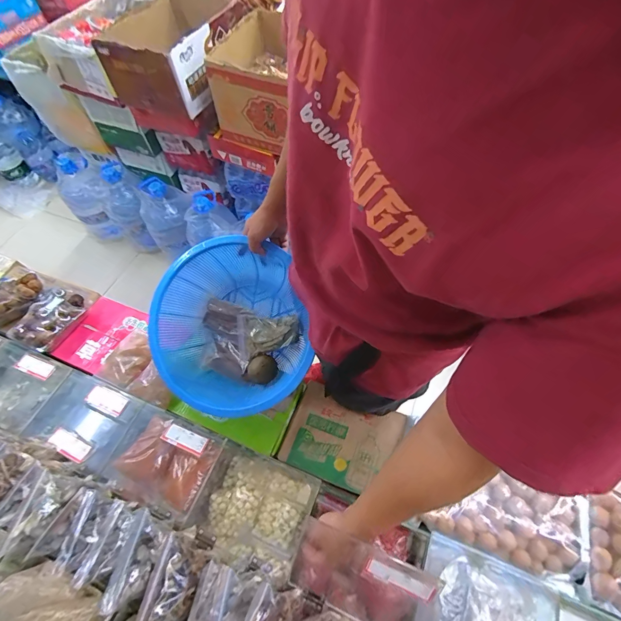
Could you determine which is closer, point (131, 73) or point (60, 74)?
point (131, 73)

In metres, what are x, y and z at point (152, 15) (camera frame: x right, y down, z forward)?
(-0.528, -0.985, 1.136)

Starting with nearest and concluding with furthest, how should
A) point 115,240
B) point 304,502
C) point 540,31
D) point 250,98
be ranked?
point 540,31
point 304,502
point 250,98
point 115,240

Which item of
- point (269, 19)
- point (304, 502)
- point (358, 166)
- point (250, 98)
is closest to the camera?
point (358, 166)

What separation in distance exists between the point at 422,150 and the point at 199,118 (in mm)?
1215

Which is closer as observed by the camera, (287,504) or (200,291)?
(287,504)

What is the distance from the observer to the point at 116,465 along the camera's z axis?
0.659 metres

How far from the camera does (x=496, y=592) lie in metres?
0.555

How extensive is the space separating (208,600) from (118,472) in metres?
0.316

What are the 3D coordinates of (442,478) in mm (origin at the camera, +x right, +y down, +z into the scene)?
(138, 176, 357)

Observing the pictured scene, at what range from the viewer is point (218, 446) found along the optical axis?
0.662 metres

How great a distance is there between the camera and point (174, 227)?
58.30 inches

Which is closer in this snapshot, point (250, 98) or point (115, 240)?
point (250, 98)

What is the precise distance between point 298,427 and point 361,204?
0.611 meters

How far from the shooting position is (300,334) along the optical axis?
0.740m

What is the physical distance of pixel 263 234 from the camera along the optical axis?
2.076ft

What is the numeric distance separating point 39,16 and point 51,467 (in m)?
2.193

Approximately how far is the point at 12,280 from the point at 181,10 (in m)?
1.045

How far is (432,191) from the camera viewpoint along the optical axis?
0.193m

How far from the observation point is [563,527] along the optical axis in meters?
0.573

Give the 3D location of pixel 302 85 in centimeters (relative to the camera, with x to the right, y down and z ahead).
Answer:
(-0.6, -17.4, 26.3)

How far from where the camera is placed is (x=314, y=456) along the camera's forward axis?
2.320ft

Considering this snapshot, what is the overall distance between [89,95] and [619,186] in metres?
1.550
